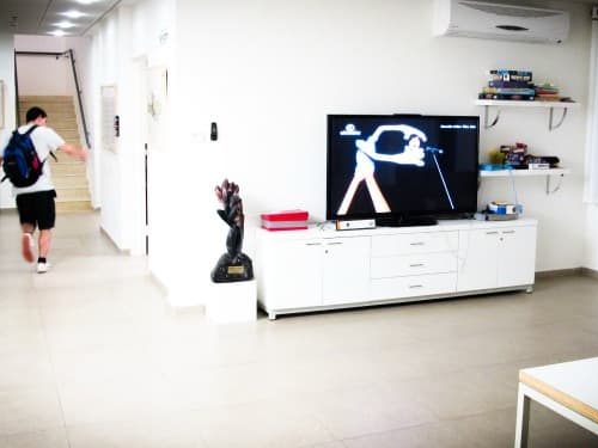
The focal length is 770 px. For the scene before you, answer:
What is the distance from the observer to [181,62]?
5.42 m

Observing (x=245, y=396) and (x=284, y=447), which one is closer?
(x=284, y=447)

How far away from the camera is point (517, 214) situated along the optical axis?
623 cm

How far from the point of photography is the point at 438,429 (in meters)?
3.61

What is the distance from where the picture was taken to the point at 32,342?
16.4 ft

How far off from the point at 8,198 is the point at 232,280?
691 cm

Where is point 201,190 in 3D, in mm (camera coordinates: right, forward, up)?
(-701, 5598, 241)

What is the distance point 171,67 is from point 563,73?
3.45m

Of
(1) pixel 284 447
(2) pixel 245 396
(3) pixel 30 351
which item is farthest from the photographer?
(3) pixel 30 351

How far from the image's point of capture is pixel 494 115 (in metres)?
6.50

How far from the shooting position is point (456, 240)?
5956mm

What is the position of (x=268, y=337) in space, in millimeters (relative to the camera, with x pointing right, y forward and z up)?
(-200, 5096, -748)

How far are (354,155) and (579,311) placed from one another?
2.09 meters

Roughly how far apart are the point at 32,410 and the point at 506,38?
4.63 m

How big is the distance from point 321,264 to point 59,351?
1849 mm

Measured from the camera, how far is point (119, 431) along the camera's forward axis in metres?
3.60

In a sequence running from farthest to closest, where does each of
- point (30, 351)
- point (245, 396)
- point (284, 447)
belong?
point (30, 351), point (245, 396), point (284, 447)

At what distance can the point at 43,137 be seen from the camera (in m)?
6.92

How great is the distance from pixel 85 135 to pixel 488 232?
817cm

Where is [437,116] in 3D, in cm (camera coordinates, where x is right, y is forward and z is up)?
(107, 596, 84)

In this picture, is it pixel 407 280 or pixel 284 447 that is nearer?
pixel 284 447

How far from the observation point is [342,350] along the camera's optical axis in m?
4.82

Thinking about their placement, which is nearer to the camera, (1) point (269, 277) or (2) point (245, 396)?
(2) point (245, 396)
